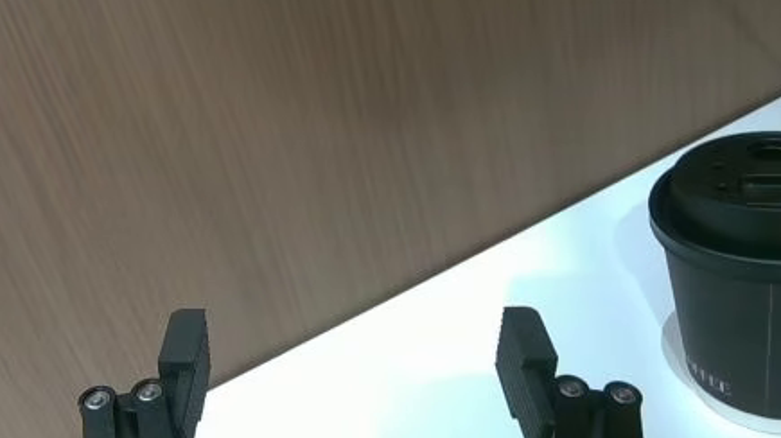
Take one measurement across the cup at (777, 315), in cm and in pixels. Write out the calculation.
Real span ≈ 12.2 cm
Opposite edges: (777, 131), (777, 431)
Span in the image = 431 − 131 = 300 px
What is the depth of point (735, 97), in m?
0.54
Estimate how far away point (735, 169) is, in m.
0.28
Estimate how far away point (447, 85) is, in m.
0.43
